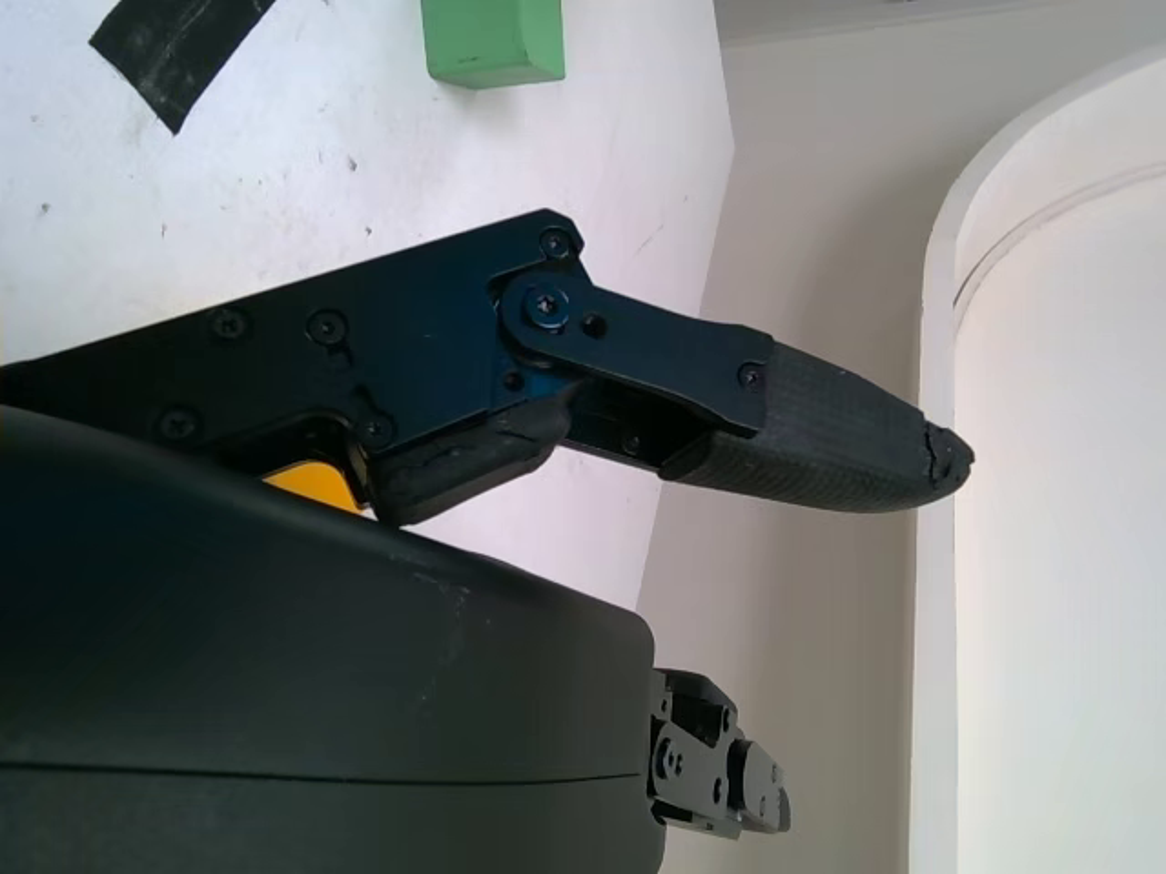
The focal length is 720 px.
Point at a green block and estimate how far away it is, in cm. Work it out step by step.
Position in the image: (483, 44)
Edge pixels: (427, 44), (562, 44)
Span in the image = 562 - 427 = 135 px
Real span ≈ 5.7 cm
Distance from the camera = focal length · real span / span in the image = 720 · 5.7 / 135 = 30.4 cm
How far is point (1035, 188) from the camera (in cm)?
67.2
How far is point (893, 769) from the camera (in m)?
0.59
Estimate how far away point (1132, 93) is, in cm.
59.8
